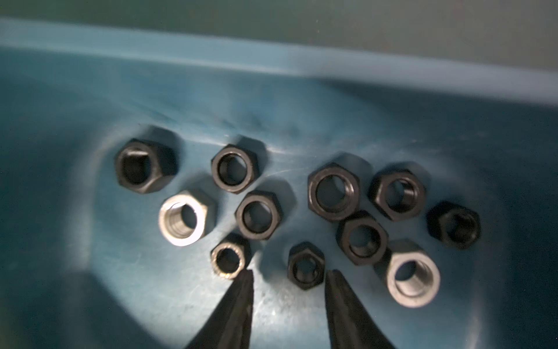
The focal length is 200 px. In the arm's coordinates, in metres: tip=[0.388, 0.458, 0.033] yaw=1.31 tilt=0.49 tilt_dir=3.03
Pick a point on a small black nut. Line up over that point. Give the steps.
Small black nut: at (231, 151)
Spot straight below the gripper: (285, 272)
Gap right in the picture ≈ -0.024 m
Gap up in the picture ≈ 0.059 m
Picture right, in the arm's axes = (cos(yaw), sin(yaw)) = (cos(1.31), sin(1.31)) = (0.258, 0.966)
Picture up, in the arm's axes = (-sin(yaw), cos(yaw)) = (-0.966, 0.258)
Move = gap right * picture right + gap up * picture up = -0.024 * (0.258, 0.966) + 0.059 * (-0.966, 0.258) = (-0.063, -0.008) m
Target = tip + move = (0.388, 0.458) + (-0.063, -0.008) = (0.325, 0.450) m
Length of the move = sqrt((-0.063)^2 + (-0.008)^2) = 0.064 m
Lined up to begin with (within 0.02 m)? 0.064 >= 0.02, so no
